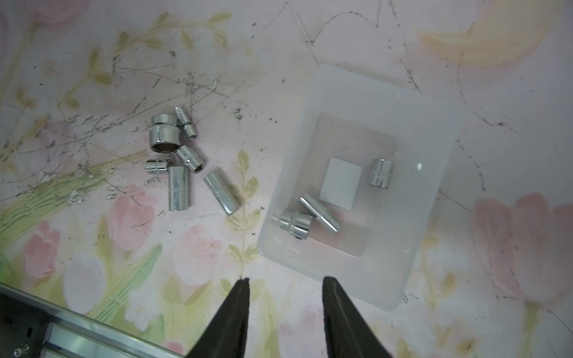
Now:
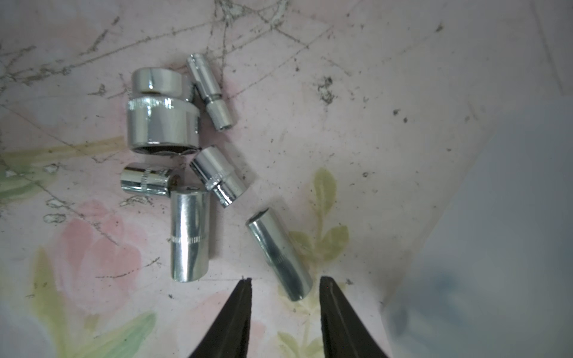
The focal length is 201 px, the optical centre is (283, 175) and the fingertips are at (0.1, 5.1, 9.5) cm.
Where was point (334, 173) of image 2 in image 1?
[247, 151]
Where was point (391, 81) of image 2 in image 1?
[266, 105]
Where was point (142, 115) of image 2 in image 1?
[155, 132]
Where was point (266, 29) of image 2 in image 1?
[209, 92]
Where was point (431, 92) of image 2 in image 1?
[284, 107]
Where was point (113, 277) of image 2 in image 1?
[139, 225]
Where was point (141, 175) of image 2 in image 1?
[154, 163]
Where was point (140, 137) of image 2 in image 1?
[154, 141]
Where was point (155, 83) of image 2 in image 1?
[160, 118]
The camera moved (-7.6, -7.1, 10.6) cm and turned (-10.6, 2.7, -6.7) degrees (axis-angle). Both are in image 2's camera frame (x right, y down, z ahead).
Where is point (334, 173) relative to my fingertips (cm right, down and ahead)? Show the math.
Match in image 1: (247, 151)
Lens distortion: small
With the camera's turn undone = (247, 151) rotated by (10.6, -2.7, 6.7) degrees = (241, 107)
Disparity in x = 241 - 334 = -93 px
Pixels from centre = 241 - 283 = -42 px
Depth = (focal length * move right - pixels from centre * move ahead) / disparity = (201 * (-7.6) - (-42) * 10.6) / (-93) = (-1527.6 - (-445.2)) / (-93) = -1082.4 / (-93) = 11.6 cm
Right of the camera = (x - centre x) * depth / focal length = (334 - 283) * 11.6 / 201 = 2.9 cm
Down from the camera = (y - centre y) * depth / focal length = (173 - 175) * 11.6 / 201 = -0.1 cm
Offset = (right, down, depth) - fingertips = (2.9, -0.1, 11.6) - (0.1, 5.1, 9.5) = (2.8, -5.2, 2.1) cm
Between the fingers? no
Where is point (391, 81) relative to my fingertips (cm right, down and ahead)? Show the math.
Match in image 1: (266, 105)
Lens distortion: small
With the camera's turn undone = (266, 105) rotated by (10.6, -2.7, 6.7) degrees = (266, 57)
Disparity in x = 266 - 391 = -125 px
Pixels from centre = 266 - 283 = -17 px
Depth = (focal length * move right - pixels from centre * move ahead) / disparity = (201 * (-7.6) - (-17) * 10.6) / (-125) = (-1527.6 - (-180.2)) / (-125) = -1347.4 / (-125) = 10.8 cm
Right of the camera ~ 5.8 cm
Down from the camera ~ -4.7 cm
Offset = (right, down, depth) - fingertips = (5.8, -4.7, 10.8) - (0.1, 5.1, 9.5) = (5.7, -9.8, 1.3) cm
Between the fingers? no
